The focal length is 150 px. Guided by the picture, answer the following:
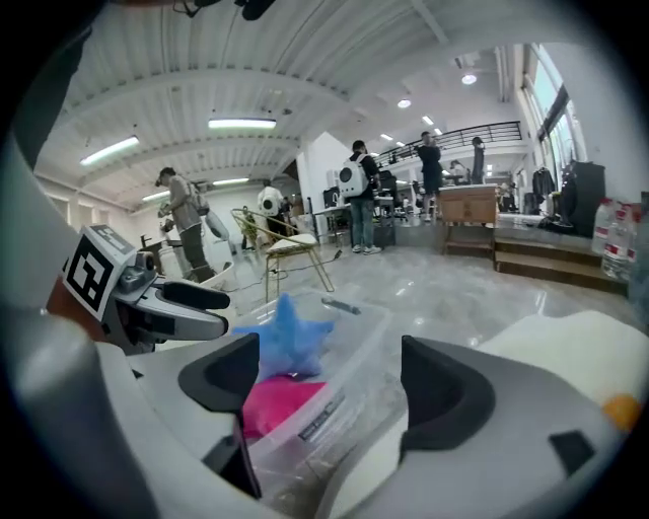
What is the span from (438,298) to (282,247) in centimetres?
101.6

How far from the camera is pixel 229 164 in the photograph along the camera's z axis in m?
3.84

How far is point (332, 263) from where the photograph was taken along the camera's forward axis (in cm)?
209.6

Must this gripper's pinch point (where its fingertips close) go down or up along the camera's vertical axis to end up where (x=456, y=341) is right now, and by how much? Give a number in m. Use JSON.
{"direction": "down", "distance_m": 0.307}

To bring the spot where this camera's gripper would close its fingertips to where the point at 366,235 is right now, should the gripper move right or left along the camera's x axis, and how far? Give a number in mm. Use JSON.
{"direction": "right", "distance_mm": 540}

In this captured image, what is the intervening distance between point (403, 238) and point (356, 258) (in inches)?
37.34

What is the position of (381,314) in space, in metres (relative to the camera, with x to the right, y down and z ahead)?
(0.155, 0.158, 0.429)

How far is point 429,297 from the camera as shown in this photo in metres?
0.91

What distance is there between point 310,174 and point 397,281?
3532 mm

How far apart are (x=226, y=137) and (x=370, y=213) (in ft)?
12.01

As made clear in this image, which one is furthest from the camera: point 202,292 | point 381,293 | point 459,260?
point 459,260

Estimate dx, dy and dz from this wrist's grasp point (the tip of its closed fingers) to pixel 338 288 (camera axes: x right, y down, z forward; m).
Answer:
(0.082, 0.180, 1.214)

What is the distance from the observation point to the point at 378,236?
2.55m

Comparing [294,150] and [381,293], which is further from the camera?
[294,150]

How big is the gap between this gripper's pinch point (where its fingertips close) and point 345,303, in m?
0.45

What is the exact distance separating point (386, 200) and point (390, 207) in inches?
7.98

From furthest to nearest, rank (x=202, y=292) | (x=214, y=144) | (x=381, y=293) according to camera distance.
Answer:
(x=214, y=144) → (x=381, y=293) → (x=202, y=292)

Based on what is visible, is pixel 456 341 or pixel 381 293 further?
pixel 381 293

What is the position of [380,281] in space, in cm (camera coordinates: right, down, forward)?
(44.7, 17.2, 129.7)

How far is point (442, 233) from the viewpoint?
186.3 centimetres

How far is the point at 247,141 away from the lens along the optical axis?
2.85 meters

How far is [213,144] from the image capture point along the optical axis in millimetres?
2420

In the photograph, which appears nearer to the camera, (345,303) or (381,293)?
(345,303)

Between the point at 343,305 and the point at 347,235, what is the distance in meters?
2.70

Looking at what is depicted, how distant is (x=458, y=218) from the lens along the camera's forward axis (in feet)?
4.43

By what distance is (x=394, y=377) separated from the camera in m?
0.47

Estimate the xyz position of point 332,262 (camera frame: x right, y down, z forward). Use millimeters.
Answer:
(37, 6, 2158)
